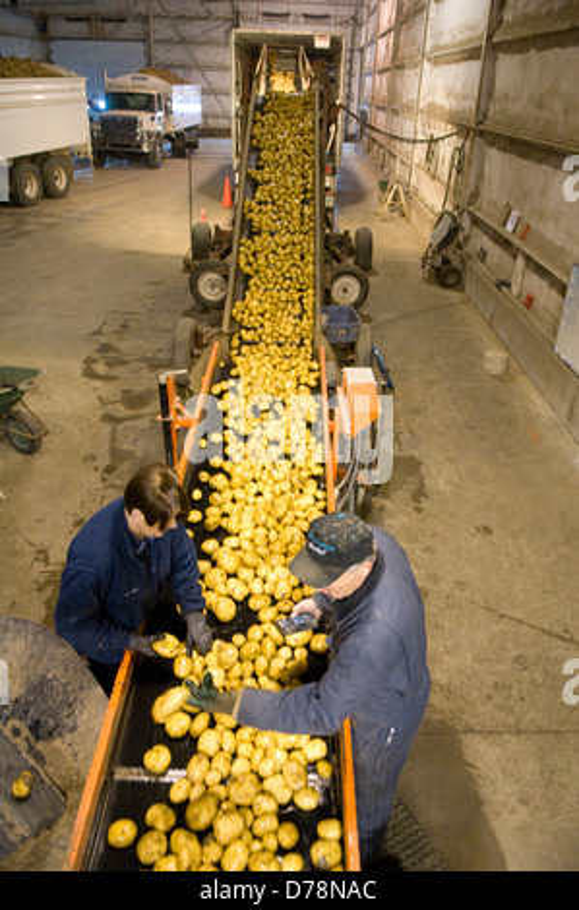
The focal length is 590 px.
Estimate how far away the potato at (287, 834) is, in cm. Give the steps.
Edge pixels: (287, 821), (287, 851)
Real size ≈ 11.8 cm
Size in the image = 851 - 821 = 30 px
Distance from the camera = focal length · real size / size in the image = 590 · 11.8 / 30 = 232.1 cm
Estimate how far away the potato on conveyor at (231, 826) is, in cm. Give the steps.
Edge pixels: (227, 810), (227, 846)
Real size ≈ 13.8 cm
Size in the image = 846 - 810 = 36 px
Distance from the camera = focal length · real size / size in the image = 590 · 13.8 / 36 = 226.2 cm
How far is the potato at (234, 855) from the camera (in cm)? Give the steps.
Edge pixels: (236, 839), (236, 871)
Real size ≈ 12.0 cm
Size in the image = 871 - 839 = 32 px
Distance from the camera = focal length · real size / size in the image = 590 · 12.0 / 32 = 221.2 cm
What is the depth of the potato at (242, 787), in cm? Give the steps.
Edge pixels: (226, 787), (261, 787)
Real size ≈ 14.2 cm
Size in the image = 261 - 226 = 35 px
Distance from the camera = focal length · real size / size in the image = 590 · 14.2 / 35 = 239.4 cm
